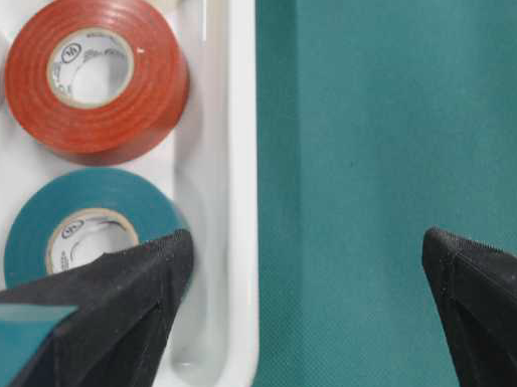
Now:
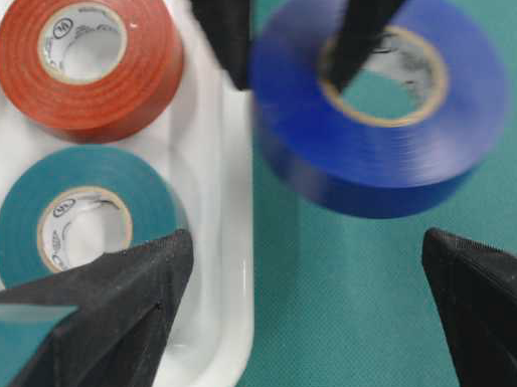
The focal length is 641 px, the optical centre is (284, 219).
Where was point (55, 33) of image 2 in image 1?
[64, 58]
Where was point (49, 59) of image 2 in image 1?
[58, 84]
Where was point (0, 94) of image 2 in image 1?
[9, 119]
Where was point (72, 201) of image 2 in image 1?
[81, 222]
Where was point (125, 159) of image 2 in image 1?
[132, 181]
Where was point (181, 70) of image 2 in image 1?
[187, 94]
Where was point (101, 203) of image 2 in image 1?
[108, 224]
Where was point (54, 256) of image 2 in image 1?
hidden
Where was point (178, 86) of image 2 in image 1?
[184, 109]
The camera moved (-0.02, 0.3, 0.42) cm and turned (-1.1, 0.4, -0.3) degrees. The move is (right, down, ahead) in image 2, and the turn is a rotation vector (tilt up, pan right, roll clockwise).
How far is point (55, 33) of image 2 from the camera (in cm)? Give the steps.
In image 1: (64, 58)
Lens distortion: small
Without the rotation = (64, 58) rotated by (1.1, -0.4, 0.3) degrees = (59, 43)
Parallax in y = 43 - 33 = 10 px
Pixels from centre = 43 - 219 = -176 px
Depth = (focal length * move down - pixels from centre * move ahead) / parallax = (641 * 0.3 - (-176) * 0.42) / 10 = (192.3 - (-73.92)) / 10 = 266.22 / 10 = 26.6 cm
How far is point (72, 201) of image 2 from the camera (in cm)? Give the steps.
In image 1: (81, 222)
Lens distortion: small
Without the rotation = (81, 222) rotated by (1.1, -0.4, 0.3) degrees = (76, 209)
Parallax in y = 209 - 201 = 8 px, too small to triangulate
Depth: about 25.2 cm
